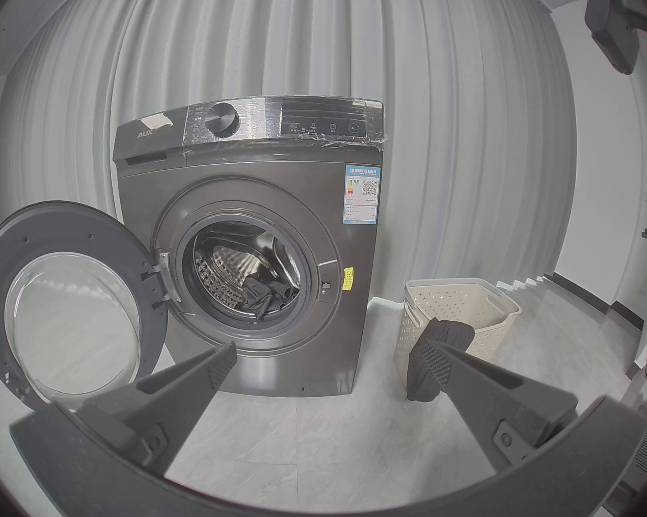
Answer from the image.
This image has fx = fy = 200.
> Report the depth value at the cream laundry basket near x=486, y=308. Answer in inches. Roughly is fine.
roughly 26 in
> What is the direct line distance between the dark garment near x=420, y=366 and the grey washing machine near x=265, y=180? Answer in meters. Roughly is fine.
roughly 0.60 m
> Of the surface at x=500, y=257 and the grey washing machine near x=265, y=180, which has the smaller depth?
the grey washing machine near x=265, y=180
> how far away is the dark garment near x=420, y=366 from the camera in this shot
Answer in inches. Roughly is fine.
roughly 19 in
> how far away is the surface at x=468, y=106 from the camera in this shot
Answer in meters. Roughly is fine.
roughly 0.74 m
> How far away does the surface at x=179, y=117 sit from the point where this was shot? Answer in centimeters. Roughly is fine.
roughly 28 cm
